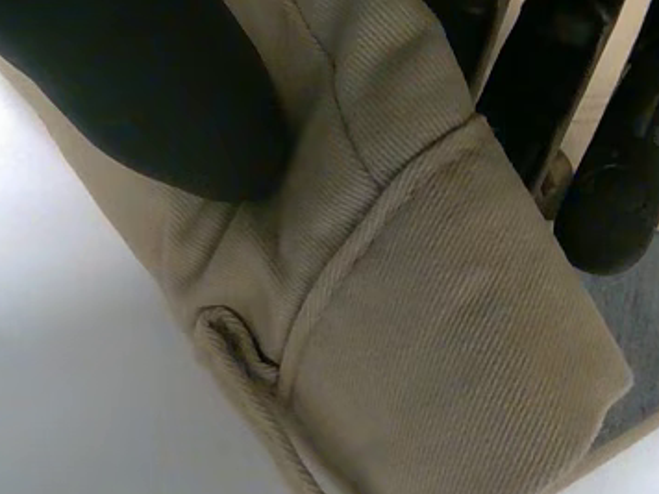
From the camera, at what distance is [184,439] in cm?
14.4

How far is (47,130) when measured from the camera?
15.9cm

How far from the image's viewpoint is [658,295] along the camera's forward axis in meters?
0.186

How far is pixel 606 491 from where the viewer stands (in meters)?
0.164

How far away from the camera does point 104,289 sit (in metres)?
0.150

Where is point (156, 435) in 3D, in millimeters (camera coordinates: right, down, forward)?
(-33, 37, 143)

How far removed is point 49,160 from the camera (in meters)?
0.156

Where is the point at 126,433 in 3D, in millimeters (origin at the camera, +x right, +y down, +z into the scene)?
(-39, 36, 142)

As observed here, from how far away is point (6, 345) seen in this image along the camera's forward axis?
0.466 ft

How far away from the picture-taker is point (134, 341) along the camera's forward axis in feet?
0.485

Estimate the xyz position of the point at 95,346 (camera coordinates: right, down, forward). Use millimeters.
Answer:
(-46, 20, 146)

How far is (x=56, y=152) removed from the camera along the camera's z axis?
0.157 meters
